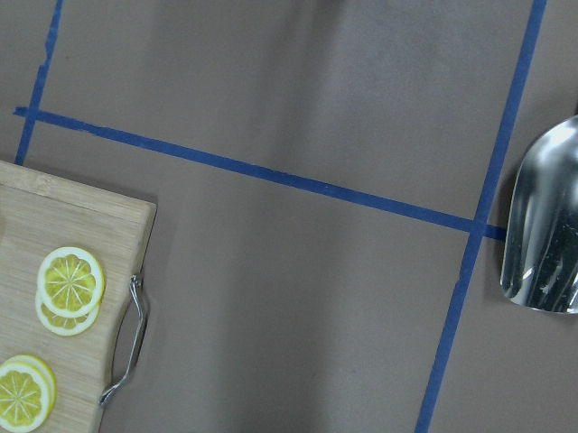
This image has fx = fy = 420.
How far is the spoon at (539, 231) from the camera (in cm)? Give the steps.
Real size: about 12.7 cm
Endpoints: (539, 137), (539, 308)
Size in the image = 308 - 137 = 171 px
Depth = focal length * real size / size in the image = 420 * 12.7 / 171 = 31.2 cm
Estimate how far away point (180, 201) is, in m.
0.361
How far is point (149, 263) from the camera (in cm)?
36.4
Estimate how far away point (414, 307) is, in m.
0.335
